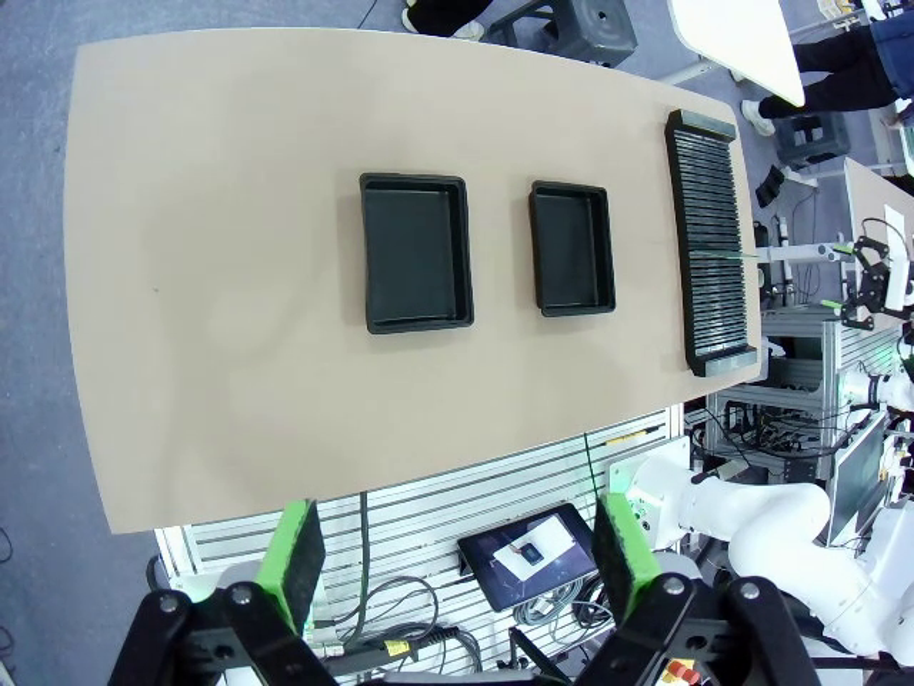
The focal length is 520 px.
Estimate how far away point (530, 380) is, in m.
0.726
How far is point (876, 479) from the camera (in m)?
1.704
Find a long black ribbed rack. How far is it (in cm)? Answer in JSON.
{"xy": [700, 139], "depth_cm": 83.9}
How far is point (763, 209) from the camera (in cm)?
253.4
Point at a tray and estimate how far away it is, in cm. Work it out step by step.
Position in the image: (414, 215)
Endpoints: (366, 254), (467, 249)
Span in pixels = sqrt((467 - 366)^2 + (254 - 249)^2) = 101 px
Physical span ≈ 12.8 cm
Depth = focal length * physical span / span in pixels = 520 * 12.8 / 101 = 65.9 cm
